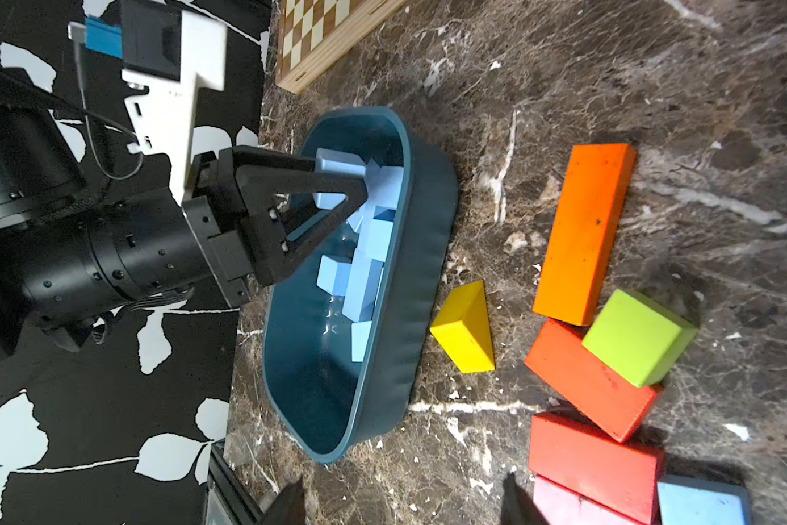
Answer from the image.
Q: If the camera swivels sideways, in which direction, right or left, does the cube at pixel column 640, row 335 get centred before it is lost?
A: right
Q: If you stood in front of the camera looking at it, would the blue block at pixel column 704, row 508 be on your left?
A: yes
Q: Would the cube at pixel column 640, row 335 sit on the left once the photo is rotated through 180 degrees?
A: yes
Q: Holding the blue block at pixel column 704, row 508 still, which way must the gripper be shifted, left or right as the camera sees it, to end up at the blue block at pixel column 704, row 508?
A: right
